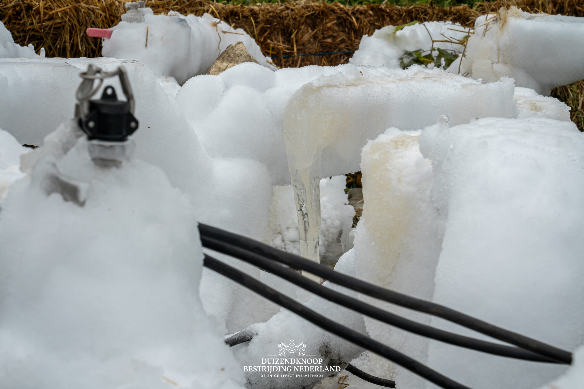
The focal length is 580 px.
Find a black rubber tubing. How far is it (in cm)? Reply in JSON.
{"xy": [385, 293], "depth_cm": 74.8}
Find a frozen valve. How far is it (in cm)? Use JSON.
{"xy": [105, 108], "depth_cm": 68.1}
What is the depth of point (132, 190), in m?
0.722
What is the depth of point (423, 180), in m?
1.021
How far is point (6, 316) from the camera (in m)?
0.704
